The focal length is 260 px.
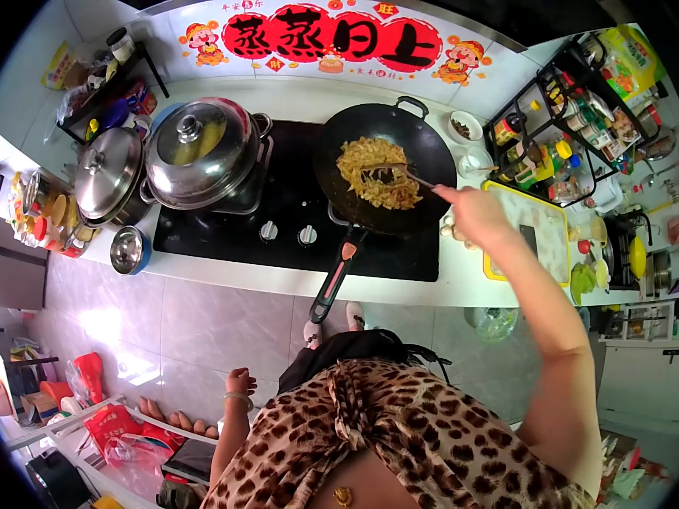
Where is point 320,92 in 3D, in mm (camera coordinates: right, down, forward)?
(-63, -486, 673)

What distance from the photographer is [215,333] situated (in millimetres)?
1219

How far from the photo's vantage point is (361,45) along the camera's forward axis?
500 mm

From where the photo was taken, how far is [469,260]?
633mm

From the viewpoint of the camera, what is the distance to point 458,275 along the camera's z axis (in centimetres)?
62.9

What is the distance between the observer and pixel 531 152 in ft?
1.86

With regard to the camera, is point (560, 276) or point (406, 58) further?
point (560, 276)

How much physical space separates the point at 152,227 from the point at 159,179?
0.20 m

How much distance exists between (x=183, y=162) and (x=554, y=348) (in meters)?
0.79

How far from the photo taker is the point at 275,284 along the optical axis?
599 millimetres

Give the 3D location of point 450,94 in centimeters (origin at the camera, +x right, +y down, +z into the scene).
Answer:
(32.7, -48.3, 62.4)

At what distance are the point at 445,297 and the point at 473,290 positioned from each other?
0.280ft

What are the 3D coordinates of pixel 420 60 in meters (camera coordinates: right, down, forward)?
(0.206, -0.512, 0.519)

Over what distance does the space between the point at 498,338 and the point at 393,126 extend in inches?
27.72

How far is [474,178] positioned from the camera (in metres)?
0.69

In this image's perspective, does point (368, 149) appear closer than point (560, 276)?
Yes

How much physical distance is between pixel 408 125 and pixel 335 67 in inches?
10.84

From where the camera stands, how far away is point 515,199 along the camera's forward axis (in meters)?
0.69

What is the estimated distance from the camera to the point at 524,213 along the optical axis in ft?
2.26

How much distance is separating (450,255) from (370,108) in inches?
16.67
